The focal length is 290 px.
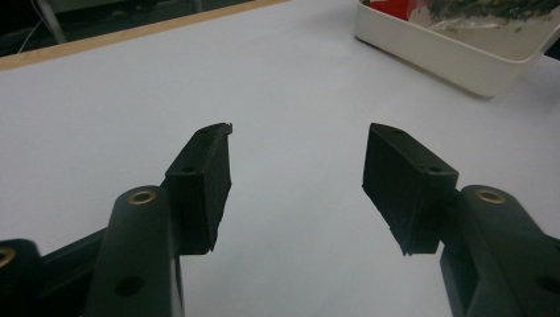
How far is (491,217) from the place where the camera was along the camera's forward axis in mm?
66

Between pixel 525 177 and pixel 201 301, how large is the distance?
0.293m

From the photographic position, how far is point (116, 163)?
230 millimetres

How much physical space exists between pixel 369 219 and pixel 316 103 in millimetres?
145

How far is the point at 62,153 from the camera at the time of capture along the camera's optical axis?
233mm

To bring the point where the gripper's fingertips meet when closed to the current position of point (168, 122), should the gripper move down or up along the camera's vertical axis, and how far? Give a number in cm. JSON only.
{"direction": "up", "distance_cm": 3.0}

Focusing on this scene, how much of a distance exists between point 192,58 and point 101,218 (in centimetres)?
22.8

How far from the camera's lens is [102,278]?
0.052m

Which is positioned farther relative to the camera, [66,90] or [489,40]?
[489,40]

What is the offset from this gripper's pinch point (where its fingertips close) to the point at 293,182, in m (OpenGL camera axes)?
(0.006, -0.024, -0.124)

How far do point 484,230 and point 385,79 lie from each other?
12.88 inches

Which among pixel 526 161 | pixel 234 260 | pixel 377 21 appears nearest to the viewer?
pixel 234 260

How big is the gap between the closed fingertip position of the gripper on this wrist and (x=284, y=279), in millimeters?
106

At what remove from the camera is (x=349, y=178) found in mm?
240

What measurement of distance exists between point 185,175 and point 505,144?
1.093 feet

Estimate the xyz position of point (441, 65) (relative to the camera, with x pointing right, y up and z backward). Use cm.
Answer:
(20.0, 11.6, -35.2)

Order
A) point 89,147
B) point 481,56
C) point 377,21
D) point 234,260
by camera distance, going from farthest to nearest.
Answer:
1. point 377,21
2. point 481,56
3. point 89,147
4. point 234,260

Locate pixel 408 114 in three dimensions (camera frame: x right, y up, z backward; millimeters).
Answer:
(140, 48, -310)

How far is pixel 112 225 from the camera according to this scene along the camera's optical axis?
6.6cm

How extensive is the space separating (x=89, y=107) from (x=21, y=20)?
6.204 feet

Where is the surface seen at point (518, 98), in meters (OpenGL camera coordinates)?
(0.297, 0.075, -0.354)

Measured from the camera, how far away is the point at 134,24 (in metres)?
1.846

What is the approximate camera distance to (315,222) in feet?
0.682

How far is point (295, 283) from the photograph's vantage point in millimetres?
176

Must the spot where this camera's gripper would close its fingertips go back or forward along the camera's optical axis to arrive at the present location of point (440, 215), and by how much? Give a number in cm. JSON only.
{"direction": "back", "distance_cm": 2.7}

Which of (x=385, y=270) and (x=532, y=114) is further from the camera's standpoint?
(x=532, y=114)
